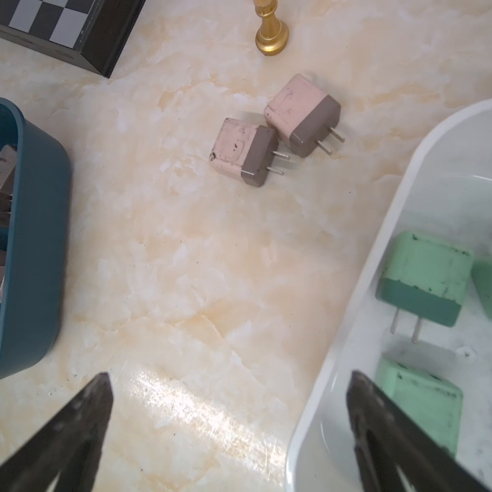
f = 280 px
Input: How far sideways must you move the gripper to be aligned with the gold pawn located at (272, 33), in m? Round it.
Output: It's 0.03 metres right.
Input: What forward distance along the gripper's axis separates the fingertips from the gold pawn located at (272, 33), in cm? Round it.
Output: 22 centimetres in the pointing direction.
